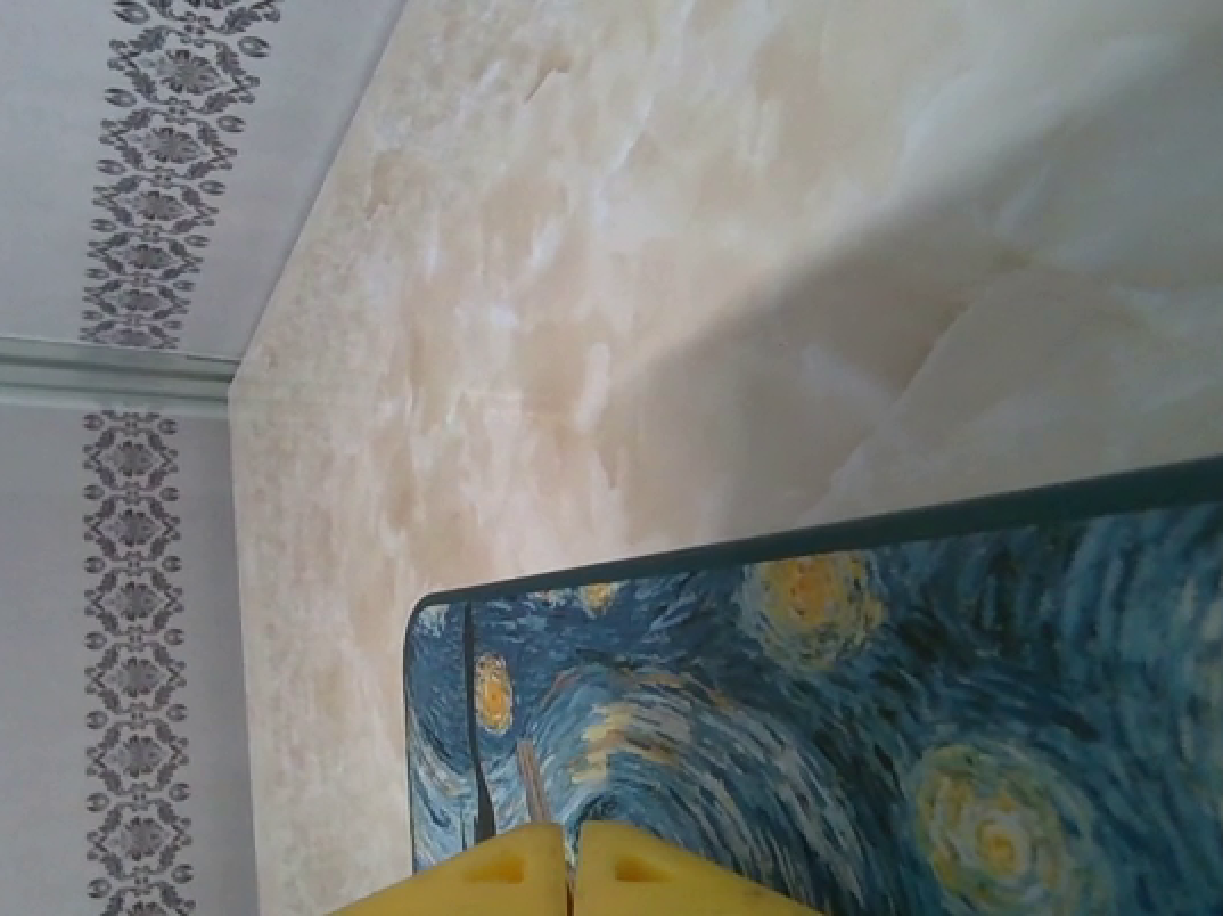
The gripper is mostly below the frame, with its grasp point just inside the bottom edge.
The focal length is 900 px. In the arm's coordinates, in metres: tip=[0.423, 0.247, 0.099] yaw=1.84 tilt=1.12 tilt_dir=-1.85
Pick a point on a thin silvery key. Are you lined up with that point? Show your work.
Thin silvery key: at (531, 787)
Spot straight below the gripper: (699, 847)
Offset right in the picture ≈ -0.034 m
Offset up in the picture ≈ -0.001 m
Picture right, in the arm's axes = (cos(yaw), sin(yaw)) = (cos(1.84), sin(1.84)) = (-0.266, 0.964)
Picture up, in the arm's axes = (-sin(yaw), cos(yaw)) = (-0.964, -0.266)
Move = offset right × picture right + offset up × picture up = -0.034 × (-0.266, 0.964) + (-0.001) × (-0.964, -0.266) = (0.010, -0.033) m
Goal = tip + move = (0.423, 0.247) + (0.010, -0.033) = (0.433, 0.214) m
Distance to move = √(0.010² + (-0.033)²) = 0.034 m
Lined up (within 0.02 m)? 0.034 ≥ 0.02, so no
